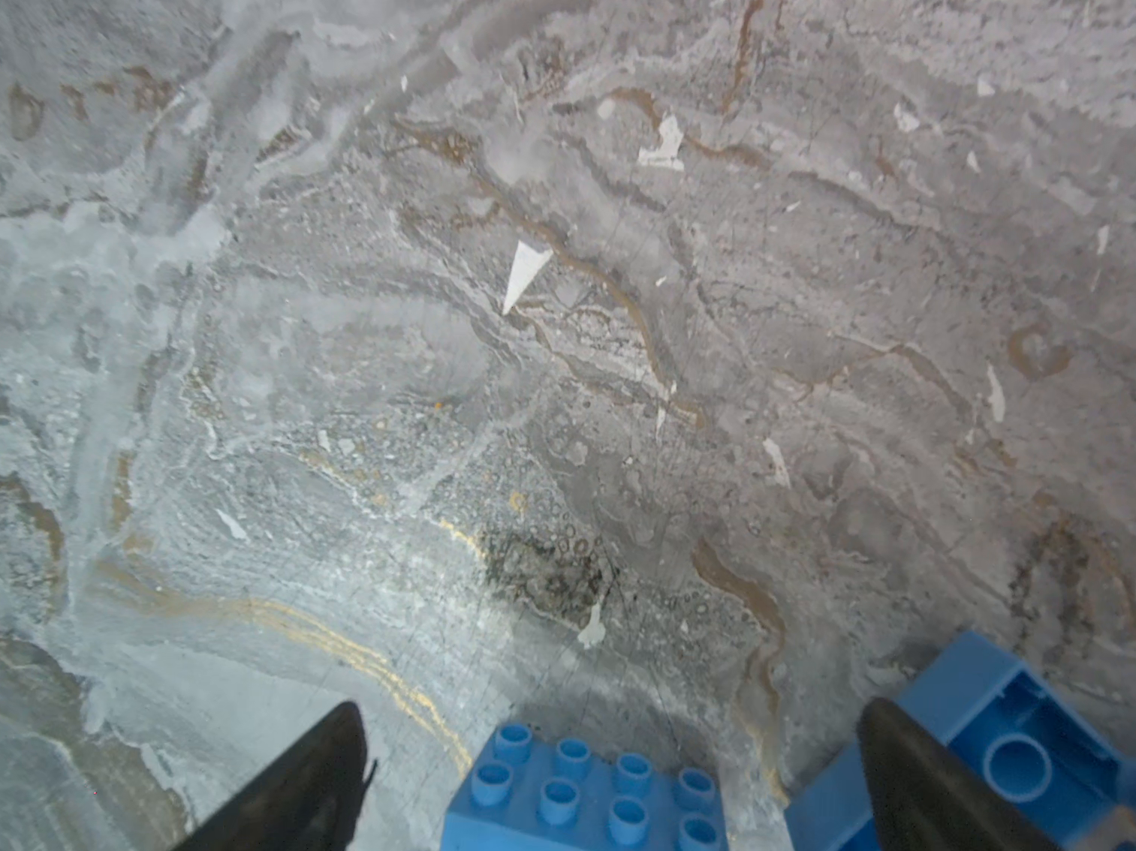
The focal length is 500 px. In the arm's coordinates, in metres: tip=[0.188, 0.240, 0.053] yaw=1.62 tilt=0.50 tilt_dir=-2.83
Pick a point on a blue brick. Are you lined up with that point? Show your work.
Blue brick: at (589, 811)
Going straight down, the gripper lands at: (628, 643)
Error right in the picture ≈ -0.006 m
Error up in the picture ≈ -0.030 m
Picture right, in the arm's axes = (cos(yaw), sin(yaw)) = (cos(1.62), sin(1.62)) = (-0.049, 0.999)
Picture up, in the arm's axes = (-sin(yaw), cos(yaw)) = (-0.999, -0.049)
Move = error right × picture right + error up × picture up = -0.006 × (-0.049, 0.999) + (-0.030) × (-0.999, -0.049) = (0.030, -0.005) m
Goal = tip + move = (0.188, 0.240) + (0.030, -0.005) = (0.218, 0.235) m
Distance to move = √(0.030² + (-0.005)²) = 0.030 m
Lined up (within 0.02 m)? 0.030 ≥ 0.02, so no
